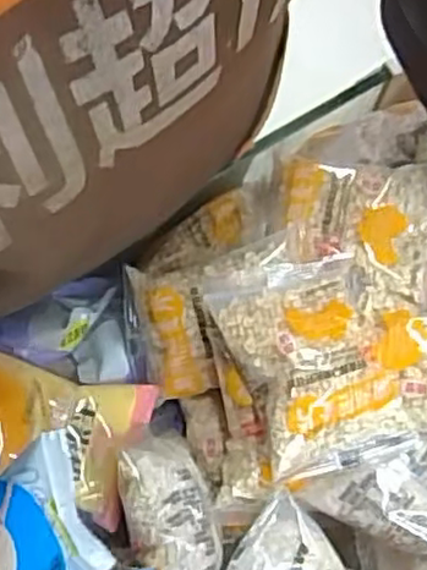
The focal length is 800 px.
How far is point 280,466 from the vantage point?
0.378 m

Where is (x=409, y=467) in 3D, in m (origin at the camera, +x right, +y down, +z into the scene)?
(0.102, 0.095, 0.418)

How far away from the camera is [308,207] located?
0.468 metres

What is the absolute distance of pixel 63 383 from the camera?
421 millimetres

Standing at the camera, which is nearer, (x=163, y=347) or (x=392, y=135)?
(x=163, y=347)

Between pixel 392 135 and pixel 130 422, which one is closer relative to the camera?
pixel 130 422

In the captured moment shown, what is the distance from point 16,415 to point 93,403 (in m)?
0.041

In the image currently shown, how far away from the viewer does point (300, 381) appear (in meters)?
0.383

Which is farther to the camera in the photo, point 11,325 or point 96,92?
point 11,325

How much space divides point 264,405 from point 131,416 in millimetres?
74

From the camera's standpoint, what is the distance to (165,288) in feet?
1.414

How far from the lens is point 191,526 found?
0.403m

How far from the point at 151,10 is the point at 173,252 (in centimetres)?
24.3

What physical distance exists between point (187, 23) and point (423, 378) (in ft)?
0.781

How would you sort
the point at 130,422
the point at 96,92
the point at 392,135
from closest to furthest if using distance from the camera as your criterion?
the point at 96,92 → the point at 130,422 → the point at 392,135

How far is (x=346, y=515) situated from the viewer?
0.410 m

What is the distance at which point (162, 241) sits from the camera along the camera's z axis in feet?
1.594

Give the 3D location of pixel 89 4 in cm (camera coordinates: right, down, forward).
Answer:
(-3.5, -7.8, 23.5)

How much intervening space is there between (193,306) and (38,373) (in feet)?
0.296

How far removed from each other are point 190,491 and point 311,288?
12.5 cm

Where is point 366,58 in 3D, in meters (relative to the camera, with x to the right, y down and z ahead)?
(0.093, -0.138, 0.522)

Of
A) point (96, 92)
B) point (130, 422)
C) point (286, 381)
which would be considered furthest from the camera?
point (130, 422)

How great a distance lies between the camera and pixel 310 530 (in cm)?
41.6
